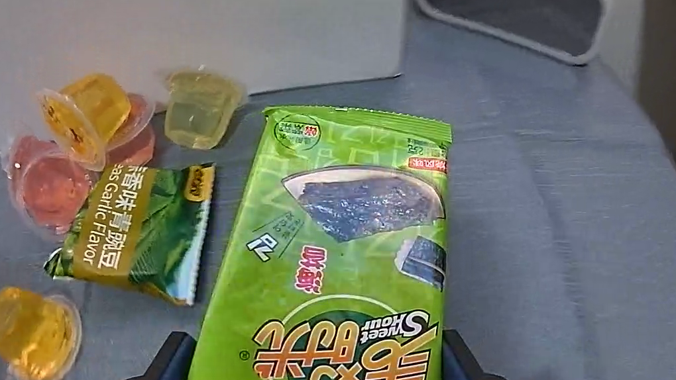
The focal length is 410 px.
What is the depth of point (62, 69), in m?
0.19
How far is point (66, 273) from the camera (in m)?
0.15
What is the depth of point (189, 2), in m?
0.17
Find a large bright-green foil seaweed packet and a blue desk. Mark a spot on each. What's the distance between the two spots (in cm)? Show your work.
Large bright-green foil seaweed packet: pixel (338, 304), depth ≈ 11.1 cm
Blue desk: pixel (550, 238), depth ≈ 15.9 cm
Difference in the image plane ≈ 10.0 cm
Depth difference = 15.9 − 11.1 = 4.8 cm
Total distance = √(difference in the image plane² + depth difference²) = √(10.0² + 4.8²) = 11.1 cm
